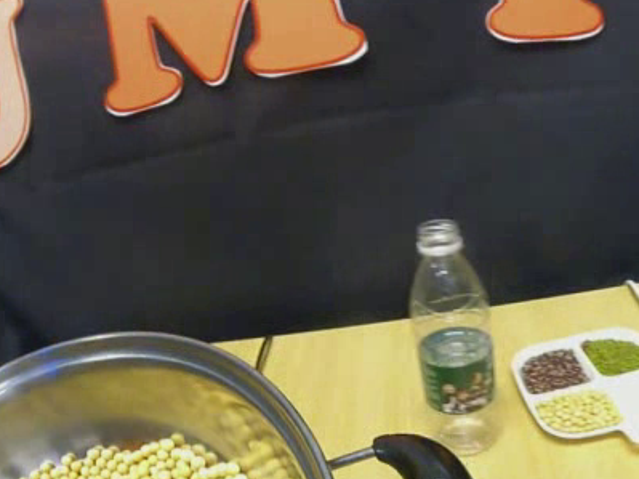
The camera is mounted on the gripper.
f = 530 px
Operator: Looking at this photo, what's the depth of the bottle seen at (454, 335) in centimetres? No need to be exact. Leave out the unit.
Robot: 34
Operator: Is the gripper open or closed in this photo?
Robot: This cannot be determined, because no gripper fingers or jaws are visible in the photo.
Operator: Give the depth of the surface at (180, 15) relative to the camera. [centimetres] No need to be exact. Leave out the unit.
Robot: 58
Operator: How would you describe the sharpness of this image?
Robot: Somewhat soft and slightly blurry
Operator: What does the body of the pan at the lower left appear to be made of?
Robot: Shiny, silver-coloured metal
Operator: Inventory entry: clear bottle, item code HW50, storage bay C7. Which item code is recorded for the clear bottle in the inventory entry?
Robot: The recorded item code for the clear bottle is HW50.
Operator: From the camera, how far is the surface at (438, 415) in centimetres? No need to be exact. Leave out the unit.
Robot: 38
